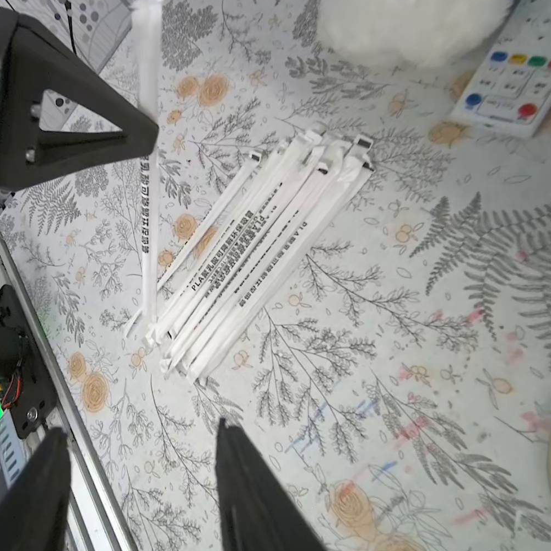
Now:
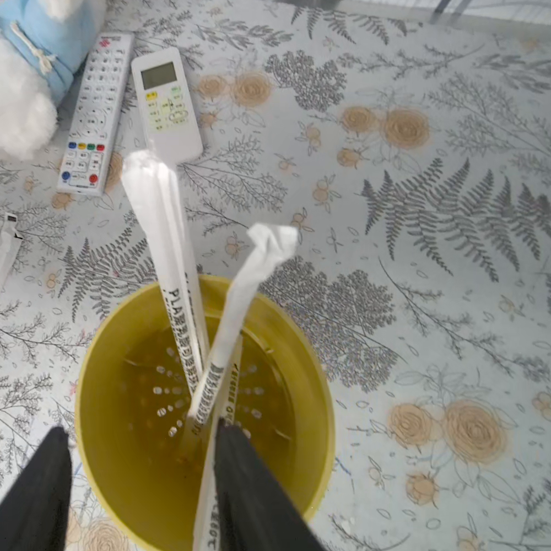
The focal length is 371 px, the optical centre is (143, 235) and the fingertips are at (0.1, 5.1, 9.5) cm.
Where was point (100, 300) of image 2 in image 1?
[481, 283]
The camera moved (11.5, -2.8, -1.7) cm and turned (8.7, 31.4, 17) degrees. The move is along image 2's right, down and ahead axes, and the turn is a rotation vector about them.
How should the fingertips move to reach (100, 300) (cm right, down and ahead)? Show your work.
In image 1: (481, 283)
Lens distortion: small
With the camera's turn undone = (481, 283) rotated by (-8.7, -31.4, -17) degrees = (225, 271)
Disparity in x = 225 − 100 = 125 px
Pixels from centre = 225 − 143 = 82 px
Depth = (focal length × move right − pixels from centre × move ahead) / disparity = (371 × 11.5 − 82 × (-1.7)) / 125 = (4266.5 − (-139.4)) / 125 = 4405.9 / 125 = 35.2 cm
Right of the camera ≈ -4.1 cm
Down from the camera ≈ 5.8 cm
Offset = (right, down, depth) − fingertips = (-4.1, 5.8, 35.2) − (0.1, 5.1, 9.5) = (-4.2, 0.7, 25.7) cm
Between the fingers? no
